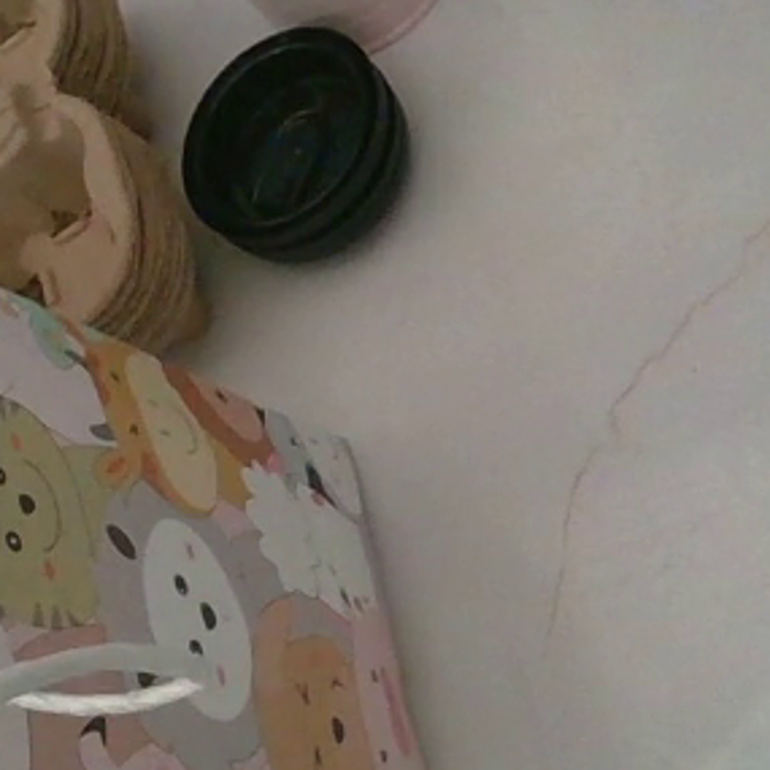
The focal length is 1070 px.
Do you know how wide the loose black lid is in cm? Approximately 8.8 cm.
camera to the loose black lid distance pls
[cm] Approximately 43.2 cm.
